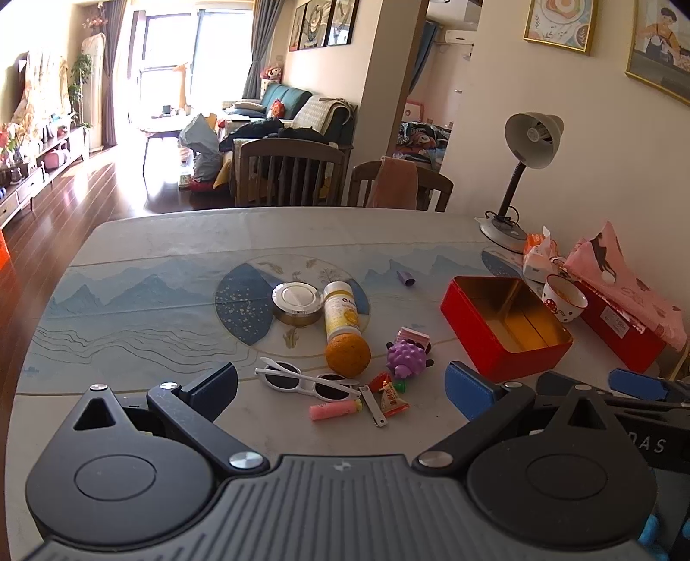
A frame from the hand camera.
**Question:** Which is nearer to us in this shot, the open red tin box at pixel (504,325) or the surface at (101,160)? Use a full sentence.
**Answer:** Of the open red tin box at pixel (504,325) and the surface at (101,160), the shallower in depth is the open red tin box at pixel (504,325).

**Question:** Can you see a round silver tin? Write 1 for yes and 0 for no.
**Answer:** 1

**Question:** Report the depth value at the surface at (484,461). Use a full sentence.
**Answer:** As far as I can tell, the surface at (484,461) is 5.4 cm from the camera.

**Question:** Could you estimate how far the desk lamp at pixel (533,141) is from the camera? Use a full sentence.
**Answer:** The desk lamp at pixel (533,141) has a depth from the camera of 60.9 cm.

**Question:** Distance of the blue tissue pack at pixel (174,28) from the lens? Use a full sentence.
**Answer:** No blue tissue pack in view, so I can't say.

